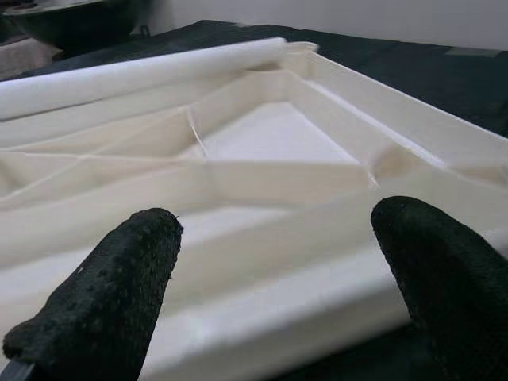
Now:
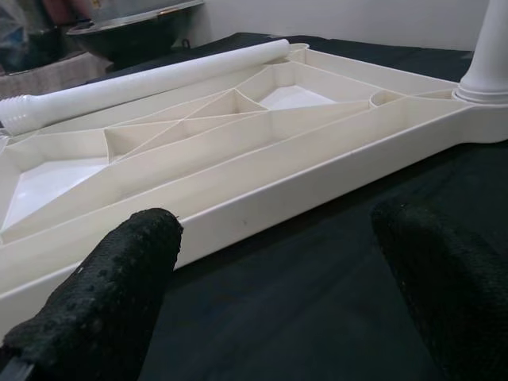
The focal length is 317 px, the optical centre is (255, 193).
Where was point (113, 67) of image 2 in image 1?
[62, 55]
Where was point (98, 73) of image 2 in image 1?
[45, 62]
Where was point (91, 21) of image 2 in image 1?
[34, 2]
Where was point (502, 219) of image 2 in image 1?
out of view
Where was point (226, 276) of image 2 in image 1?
out of view
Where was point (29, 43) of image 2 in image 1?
out of view
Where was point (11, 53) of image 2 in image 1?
out of view
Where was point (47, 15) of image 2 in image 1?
out of view
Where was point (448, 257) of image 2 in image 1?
on the gripper
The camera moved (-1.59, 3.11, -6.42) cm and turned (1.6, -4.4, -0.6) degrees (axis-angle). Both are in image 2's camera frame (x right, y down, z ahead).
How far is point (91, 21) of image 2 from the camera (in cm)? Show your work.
Match in image 1: (34, 2)
Lens distortion: small
With the camera's turn undone = (34, 2) rotated by (-1.6, 4.4, 0.6) degrees = (73, 21)
Shift in x = 73 - 91 = -18 px
Pixels from centre = 73 - 255 = -182 px
Depth = (focal length * move right - pixels from centre * move ahead) / shift = (317 * (-1.59) - (-182) * (-6.42)) / (-18) = (-504.03 - 1168.44) / (-18) = -1672.47 / (-18) = 92.9 cm
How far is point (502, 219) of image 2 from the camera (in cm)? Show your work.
Match in image 1: out of view, so can't triangulate
Estimated depth ~ 17.1 cm
